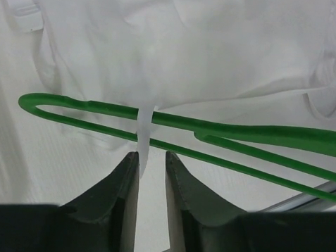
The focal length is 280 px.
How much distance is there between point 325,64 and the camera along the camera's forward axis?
1.025ft

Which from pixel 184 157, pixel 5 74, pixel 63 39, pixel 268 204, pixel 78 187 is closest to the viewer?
pixel 63 39

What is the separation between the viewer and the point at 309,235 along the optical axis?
3.3cm

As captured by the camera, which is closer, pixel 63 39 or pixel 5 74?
pixel 63 39

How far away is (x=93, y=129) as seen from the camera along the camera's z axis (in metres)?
0.253

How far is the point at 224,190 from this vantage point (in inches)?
11.91

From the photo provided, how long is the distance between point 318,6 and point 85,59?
0.760 ft

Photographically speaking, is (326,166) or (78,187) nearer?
(78,187)

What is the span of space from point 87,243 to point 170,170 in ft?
0.241

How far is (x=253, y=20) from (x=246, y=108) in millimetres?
90

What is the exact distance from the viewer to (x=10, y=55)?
23.8cm

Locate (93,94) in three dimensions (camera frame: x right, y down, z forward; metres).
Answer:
(-0.066, -0.028, 0.239)

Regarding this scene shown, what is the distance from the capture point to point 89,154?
0.264 m

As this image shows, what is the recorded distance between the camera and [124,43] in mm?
238

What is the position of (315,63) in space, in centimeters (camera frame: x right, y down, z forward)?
(16.1, -6.8, 30.9)

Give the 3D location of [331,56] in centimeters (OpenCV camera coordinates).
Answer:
(18.0, -7.7, 31.3)

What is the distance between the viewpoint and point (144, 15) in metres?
0.238

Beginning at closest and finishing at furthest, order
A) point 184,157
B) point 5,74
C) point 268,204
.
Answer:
point 5,74 → point 184,157 → point 268,204

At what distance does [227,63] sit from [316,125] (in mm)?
128

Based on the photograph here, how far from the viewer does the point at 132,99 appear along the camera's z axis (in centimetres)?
26.6

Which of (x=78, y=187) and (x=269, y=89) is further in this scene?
(x=269, y=89)

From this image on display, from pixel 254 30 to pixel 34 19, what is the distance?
211 mm

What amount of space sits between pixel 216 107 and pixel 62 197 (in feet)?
0.585
